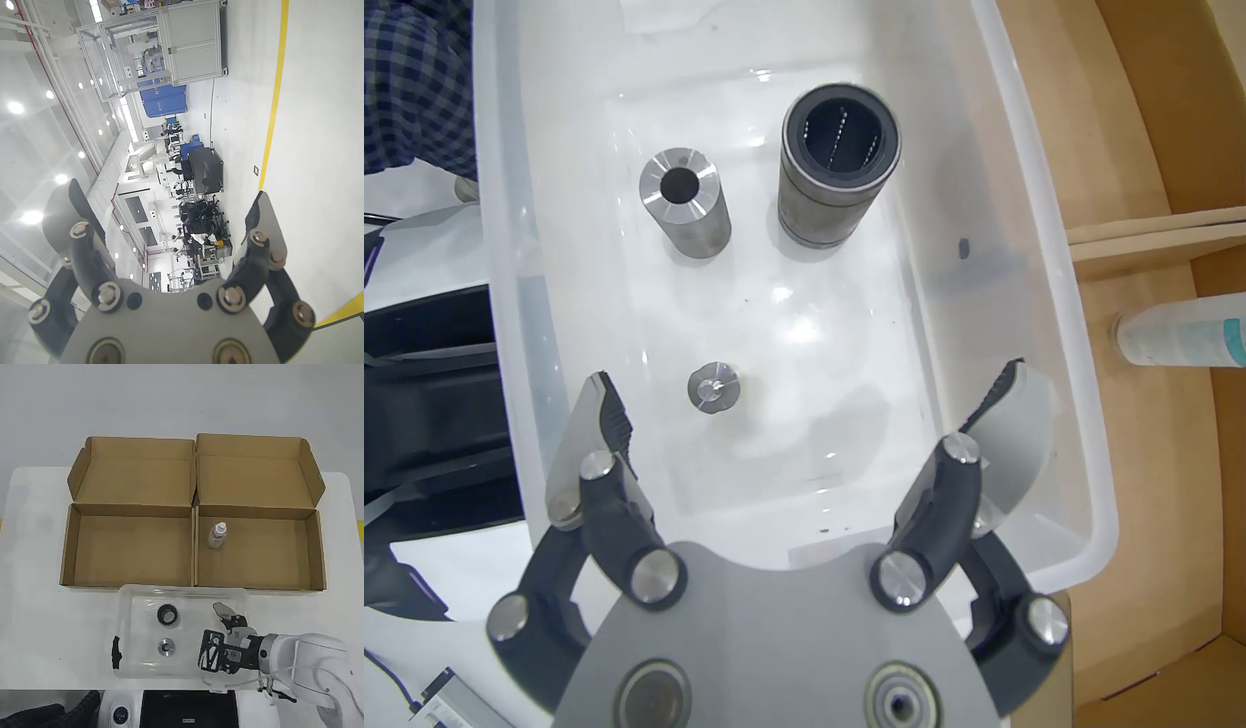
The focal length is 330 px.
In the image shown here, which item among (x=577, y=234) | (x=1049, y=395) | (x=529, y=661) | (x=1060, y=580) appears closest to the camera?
(x=529, y=661)

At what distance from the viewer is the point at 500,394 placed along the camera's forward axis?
476 millimetres

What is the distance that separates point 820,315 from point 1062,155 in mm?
208

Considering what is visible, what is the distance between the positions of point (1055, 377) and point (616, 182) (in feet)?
0.827

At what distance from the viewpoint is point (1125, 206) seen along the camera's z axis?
21.4 centimetres

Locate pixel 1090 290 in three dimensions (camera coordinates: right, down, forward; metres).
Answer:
(0.206, -0.041, 0.210)

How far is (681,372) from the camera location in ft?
0.662

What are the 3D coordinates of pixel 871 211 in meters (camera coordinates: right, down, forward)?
(0.052, -0.090, 0.209)

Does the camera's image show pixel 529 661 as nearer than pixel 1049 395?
Yes

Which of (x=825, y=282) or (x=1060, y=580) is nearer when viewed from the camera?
(x=1060, y=580)

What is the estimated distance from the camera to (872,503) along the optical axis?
20.6 centimetres

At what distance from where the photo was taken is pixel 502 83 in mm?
109

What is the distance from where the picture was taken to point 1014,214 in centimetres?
12.0

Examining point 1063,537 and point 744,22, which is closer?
point 1063,537

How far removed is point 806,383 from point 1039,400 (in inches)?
5.26

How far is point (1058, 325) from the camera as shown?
11.2cm

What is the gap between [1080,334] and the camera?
11.0 centimetres

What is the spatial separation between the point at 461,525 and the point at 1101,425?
0.654 m

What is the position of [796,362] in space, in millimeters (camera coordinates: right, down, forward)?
(3, 7, 205)

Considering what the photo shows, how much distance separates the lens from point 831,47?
20.0 centimetres

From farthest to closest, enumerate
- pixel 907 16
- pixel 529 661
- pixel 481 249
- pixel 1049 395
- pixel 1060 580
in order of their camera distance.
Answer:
pixel 481 249
pixel 907 16
pixel 1060 580
pixel 1049 395
pixel 529 661

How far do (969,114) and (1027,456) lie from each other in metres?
0.139

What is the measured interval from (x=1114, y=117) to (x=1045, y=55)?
0.069 m
